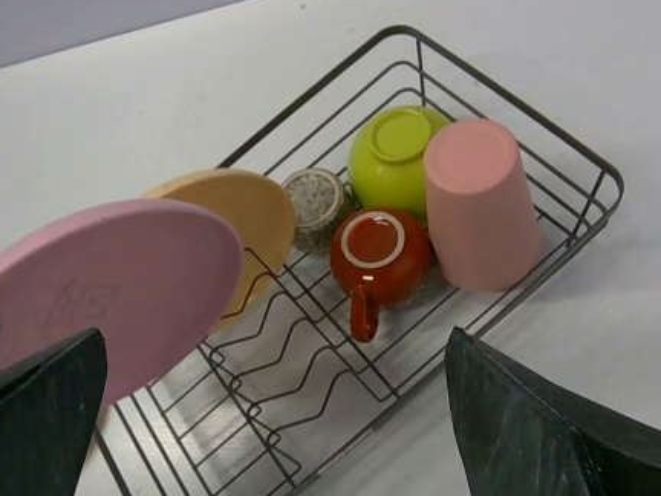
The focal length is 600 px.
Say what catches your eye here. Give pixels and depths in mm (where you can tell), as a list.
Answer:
- black wire dish rack [251, 414]
- orange plate [251, 219]: 470 mm

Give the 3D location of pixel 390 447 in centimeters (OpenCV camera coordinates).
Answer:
(4.9, 16.1, 48.2)

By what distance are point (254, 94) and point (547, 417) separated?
0.647m

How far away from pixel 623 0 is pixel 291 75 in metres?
0.344

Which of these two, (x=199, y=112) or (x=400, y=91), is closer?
(x=400, y=91)

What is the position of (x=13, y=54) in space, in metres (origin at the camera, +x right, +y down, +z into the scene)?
(-0.458, -0.280, 0.846)

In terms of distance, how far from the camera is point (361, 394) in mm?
503

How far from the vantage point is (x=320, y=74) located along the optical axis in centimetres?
68.0

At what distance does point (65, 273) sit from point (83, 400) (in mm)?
215

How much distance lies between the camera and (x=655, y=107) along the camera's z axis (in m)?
0.551

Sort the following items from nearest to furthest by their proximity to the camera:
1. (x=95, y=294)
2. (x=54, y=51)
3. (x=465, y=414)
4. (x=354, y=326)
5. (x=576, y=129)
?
(x=465, y=414), (x=95, y=294), (x=354, y=326), (x=576, y=129), (x=54, y=51)

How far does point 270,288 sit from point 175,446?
0.168 metres

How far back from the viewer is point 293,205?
1.606ft

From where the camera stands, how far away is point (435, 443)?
1.558 ft

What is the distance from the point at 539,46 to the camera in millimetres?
614

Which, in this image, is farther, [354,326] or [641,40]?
[641,40]

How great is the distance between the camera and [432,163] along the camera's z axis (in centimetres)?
41.0

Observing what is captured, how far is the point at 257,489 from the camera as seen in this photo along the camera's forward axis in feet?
1.616
